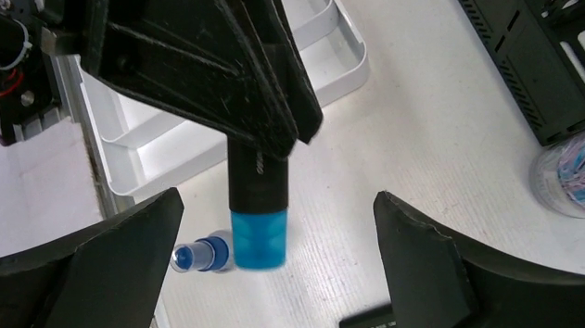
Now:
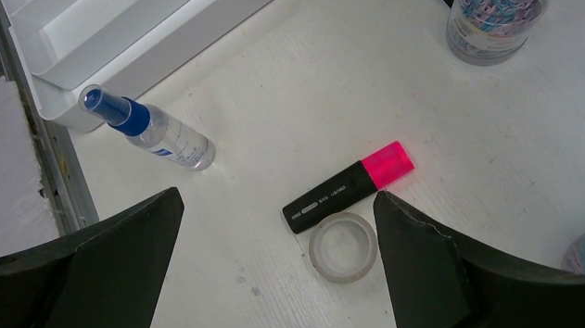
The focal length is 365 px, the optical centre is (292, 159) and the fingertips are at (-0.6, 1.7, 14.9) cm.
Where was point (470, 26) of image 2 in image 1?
[563, 196]
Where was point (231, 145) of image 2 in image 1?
[292, 244]
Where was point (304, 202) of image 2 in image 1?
[362, 325]
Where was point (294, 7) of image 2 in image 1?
[370, 106]
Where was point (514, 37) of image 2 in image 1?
out of view
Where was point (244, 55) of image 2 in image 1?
[313, 149]
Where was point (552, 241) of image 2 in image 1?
out of view
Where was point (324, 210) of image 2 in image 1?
out of view
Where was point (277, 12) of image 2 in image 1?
[352, 107]
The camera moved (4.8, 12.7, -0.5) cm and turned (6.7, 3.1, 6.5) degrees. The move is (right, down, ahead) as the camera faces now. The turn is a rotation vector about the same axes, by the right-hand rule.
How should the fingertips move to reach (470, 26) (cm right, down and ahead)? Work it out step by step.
In image 1: (563, 196)
Lens distortion: small
With the camera's turn undone = (563, 196) rotated by (-6.7, -3.1, -6.5) degrees = (542, 208)
Disparity in y = 208 - 26 = 182 px
Pixels from centre = 208 - 159 = 49 px
Depth = (focal length * move down - pixels from centre * move ahead) / disparity = (365 * 12.7 - 49 * (-0.5)) / 182 = (4635.5 - (-24.5)) / 182 = 4660 / 182 = 25.6 cm
Right of the camera: about 12.7 cm
Down from the camera: about -9.5 cm
Offset = (right, down, depth) - fingertips = (12.7, -9.5, 25.6) - (-0.6, 1.7, 14.9) = (13.3, -11.2, 10.7) cm
Between the fingers? no
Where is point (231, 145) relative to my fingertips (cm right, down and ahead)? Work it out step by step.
In image 1: (292, 244)
Lens distortion: small
With the camera's turn undone = (292, 244) rotated by (-6.7, -3.1, -6.5) degrees = (284, 291)
Disparity in y = 291 - 145 = 146 px
Pixels from centre = 291 - 159 = 132 px
Depth = (focal length * move down - pixels from centre * move ahead) / disparity = (365 * 12.7 - 132 * (-0.5)) / 146 = (4635.5 - (-66)) / 146 = 4701.5 / 146 = 32.2 cm
Right of the camera = (x - centre x) * depth / focal length = (231 - 292) * 32.2 / 365 = -5.4 cm
Down from the camera = (y - centre y) * depth / focal length = (145 - 159) * 32.2 / 365 = -1.2 cm
Offset = (right, down, depth) - fingertips = (-5.4, -1.2, 32.2) - (-0.6, 1.7, 14.9) = (-4.8, -2.9, 17.3) cm
Between the fingers? no
